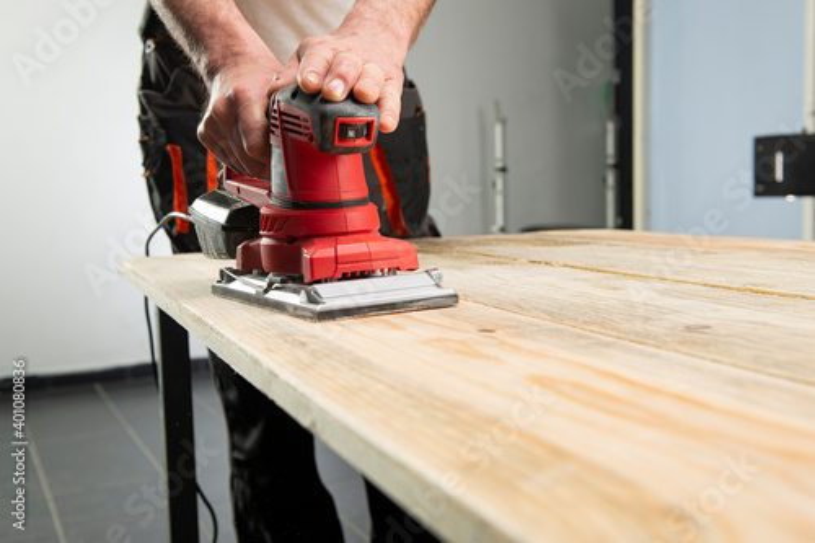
| the orbital sander near [313, 222] distance from pixel [181, 414] | 428 millimeters |
| pixel [343, 305] distance from pixel [369, 23] | 308 millimeters |
| camera proximity pixel [181, 414] vs pixel [343, 305] | Pixel [343, 305] |
| pixel [369, 23] vs the orbital sander near [313, 222] nearer | The orbital sander near [313, 222] |
| pixel [240, 225] camera depth | 938 millimeters |
